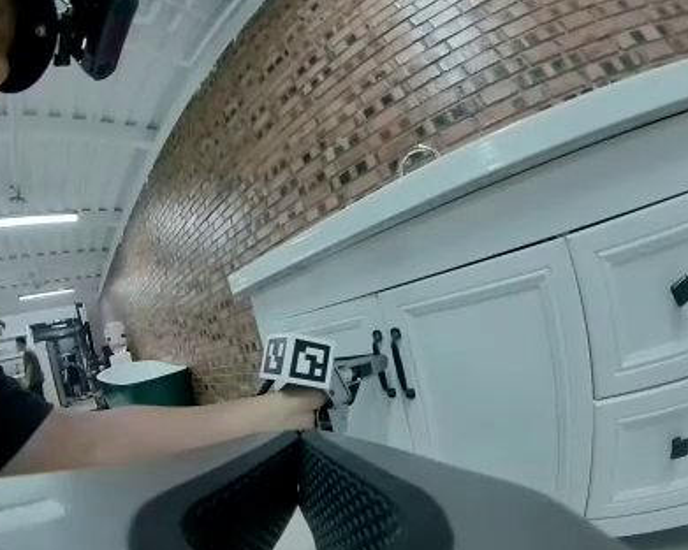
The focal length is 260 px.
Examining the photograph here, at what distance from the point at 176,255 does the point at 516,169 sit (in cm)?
223.3

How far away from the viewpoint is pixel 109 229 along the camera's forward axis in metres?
3.189

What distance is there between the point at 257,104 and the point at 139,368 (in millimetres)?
2564

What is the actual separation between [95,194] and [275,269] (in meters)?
3.664

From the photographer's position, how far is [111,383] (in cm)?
162.9

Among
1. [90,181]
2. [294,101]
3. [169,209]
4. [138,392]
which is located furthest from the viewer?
[90,181]

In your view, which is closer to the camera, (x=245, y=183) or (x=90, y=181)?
(x=245, y=183)

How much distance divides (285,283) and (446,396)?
1.245 feet

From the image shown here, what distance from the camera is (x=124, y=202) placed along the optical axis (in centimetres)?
287.5

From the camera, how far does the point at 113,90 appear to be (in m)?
1.481

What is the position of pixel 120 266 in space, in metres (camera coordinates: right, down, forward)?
(-3.435, -0.216, 3.270)

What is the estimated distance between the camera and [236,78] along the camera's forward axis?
133.5 centimetres

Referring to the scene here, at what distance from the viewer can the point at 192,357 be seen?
191.2cm

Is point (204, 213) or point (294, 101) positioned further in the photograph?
point (204, 213)

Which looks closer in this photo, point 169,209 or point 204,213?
point 204,213

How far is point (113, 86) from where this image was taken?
1454 mm

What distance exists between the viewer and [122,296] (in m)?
3.384

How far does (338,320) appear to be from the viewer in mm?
498

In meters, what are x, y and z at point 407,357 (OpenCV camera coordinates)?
(0.106, 0.133, 0.423)

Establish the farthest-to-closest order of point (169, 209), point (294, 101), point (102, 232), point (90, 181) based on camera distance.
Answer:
point (102, 232), point (90, 181), point (169, 209), point (294, 101)

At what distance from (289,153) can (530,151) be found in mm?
1069

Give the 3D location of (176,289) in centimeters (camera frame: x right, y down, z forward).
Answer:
(-140.2, 9.8, 196.6)

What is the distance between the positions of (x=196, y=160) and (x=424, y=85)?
1.553 metres
